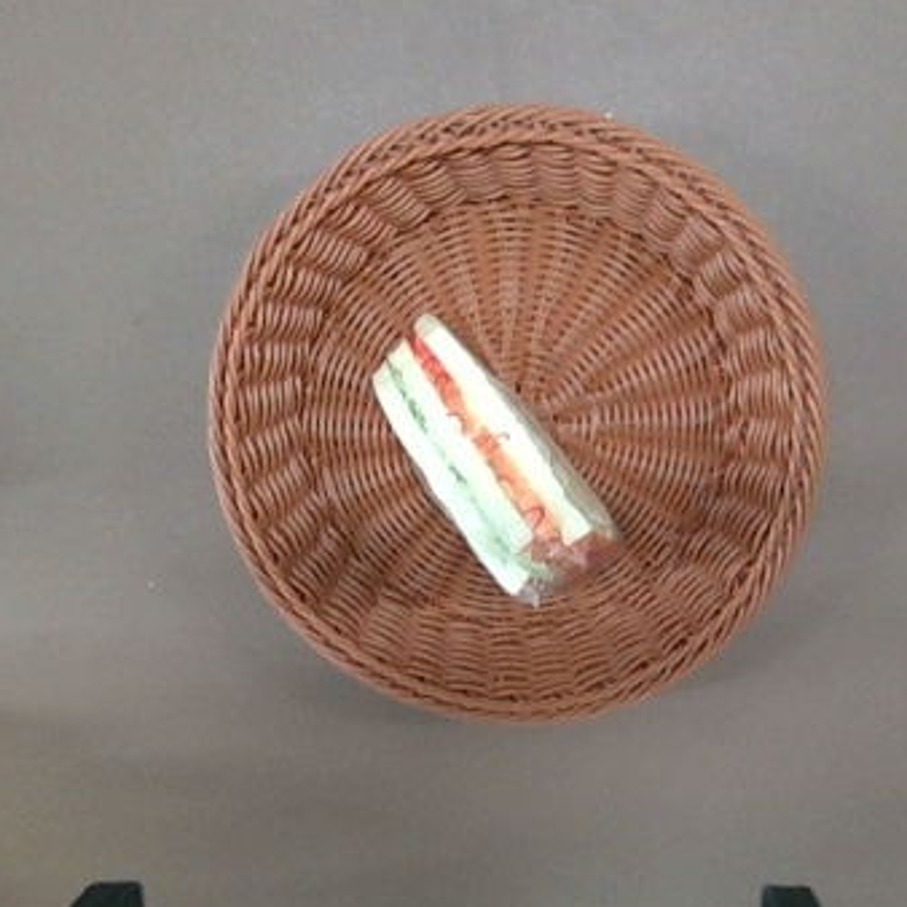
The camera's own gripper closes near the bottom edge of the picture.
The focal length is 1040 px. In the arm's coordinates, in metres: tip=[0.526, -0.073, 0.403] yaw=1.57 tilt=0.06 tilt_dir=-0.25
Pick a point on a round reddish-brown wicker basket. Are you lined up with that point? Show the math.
Round reddish-brown wicker basket: pixel (293, 554)
Where the gripper would land: (515, 539)
Gap right in the picture: about -0.115 m
Gap up in the picture: about -0.023 m
Picture right, in the arm's axes = (cos(yaw), sin(yaw)) = (cos(1.57), sin(1.57)) = (0.001, 1.000)
Picture up, in the arm's axes = (-sin(yaw), cos(yaw)) = (-1.000, 0.001)
Move = gap right * picture right + gap up * picture up = -0.115 * (0.001, 1.000) + (-0.023) * (-1.000, 0.001) = (0.023, -0.115) m
New position = tip + move = (0.526, -0.073) + (0.023, -0.115) = (0.549, -0.188) m
Length of the move = sqrt(0.023^2 + (-0.115)^2) = 0.117 m
Lined up (within 0.02 m)? 0.117 >= 0.02, so no
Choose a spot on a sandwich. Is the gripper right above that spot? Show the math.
Sandwich: pixel (495, 460)
Where the gripper would land: (515, 539)
Gap right in the picture: about -0.010 m
Gap up in the picture: about 0.030 m
Picture right, in the arm's axes = (cos(yaw), sin(yaw)) = (cos(1.57), sin(1.57)) = (0.001, 1.000)
Picture up, in the arm's axes = (-sin(yaw), cos(yaw)) = (-1.000, 0.001)
Move = gap right * picture right + gap up * picture up = -0.010 * (0.001, 1.000) + 0.030 * (-1.000, 0.001) = (-0.030, -0.010) m
New position = tip + move = (0.526, -0.073) + (-0.030, -0.010) = (0.496, -0.083) m
Length of the move = sqrt((-0.030)^2 + (-0.010)^2) = 0.032 m
Lined up (within 0.02 m)? 0.032 >= 0.02, so no
